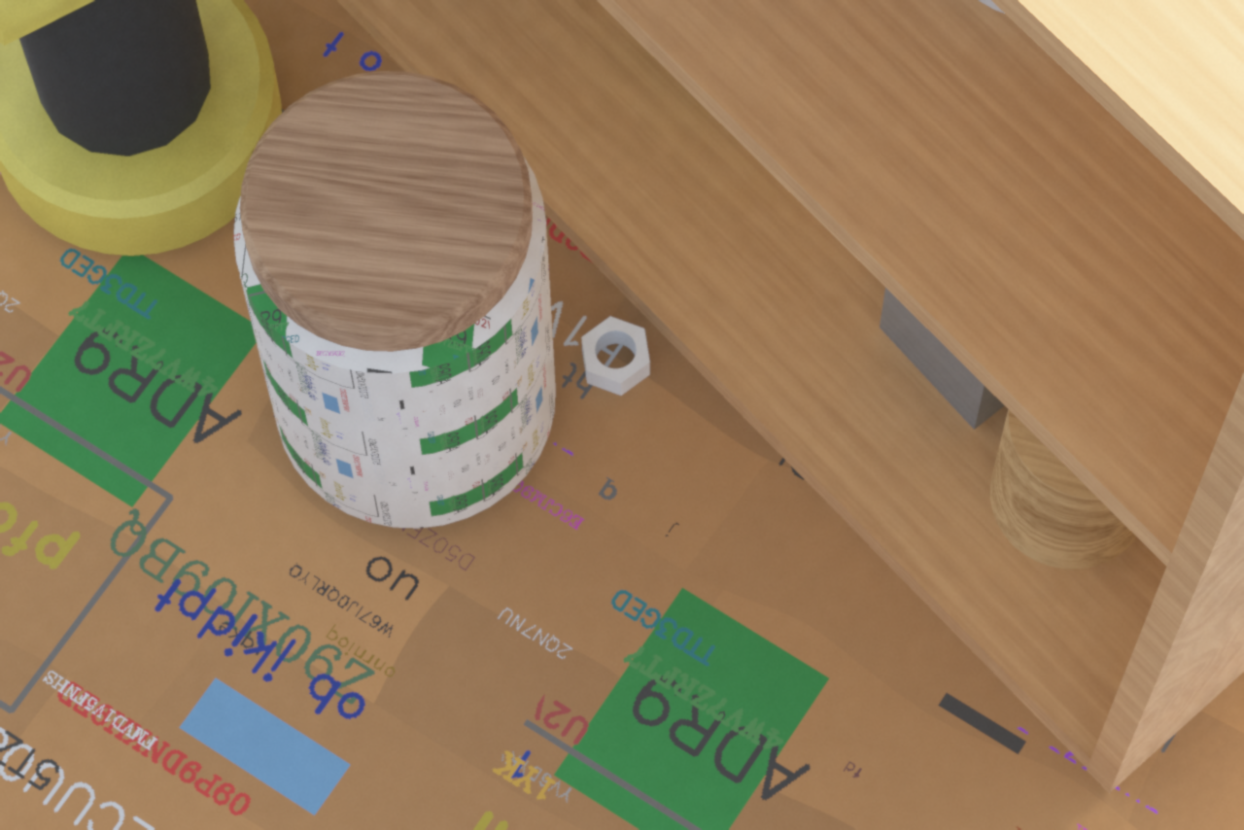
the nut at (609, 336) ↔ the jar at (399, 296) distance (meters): 0.16
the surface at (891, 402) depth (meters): 1.11
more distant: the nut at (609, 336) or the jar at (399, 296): nut
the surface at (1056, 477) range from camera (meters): 1.04
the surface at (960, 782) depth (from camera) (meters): 1.08
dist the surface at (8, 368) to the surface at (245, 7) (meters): 0.13
